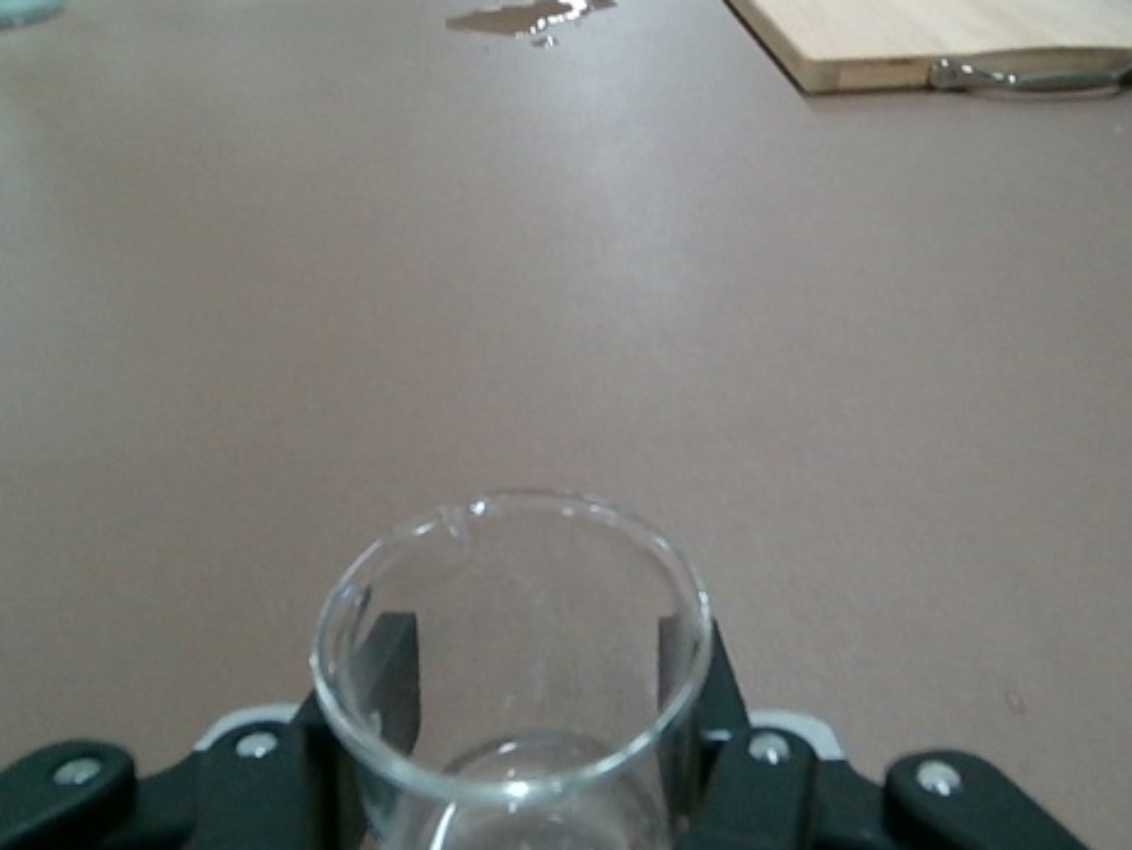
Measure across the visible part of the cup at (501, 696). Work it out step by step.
Actual size ~ 5.0 cm
Endpoints: (315, 696), (699, 696)
Size in pixels = 699 - 315 = 384 px
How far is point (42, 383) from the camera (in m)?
0.264
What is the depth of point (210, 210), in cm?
35.2
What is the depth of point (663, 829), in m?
0.124
